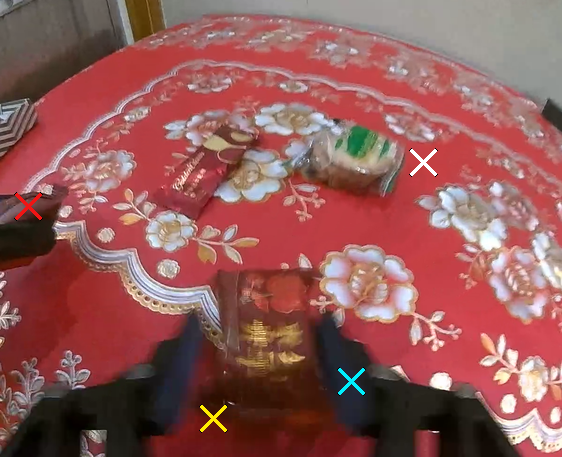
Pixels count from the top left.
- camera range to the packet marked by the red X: 10.4 cm
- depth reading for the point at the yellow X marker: 9.9 cm
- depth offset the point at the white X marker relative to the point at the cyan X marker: 12.8 cm
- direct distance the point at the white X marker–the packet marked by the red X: 25.9 cm
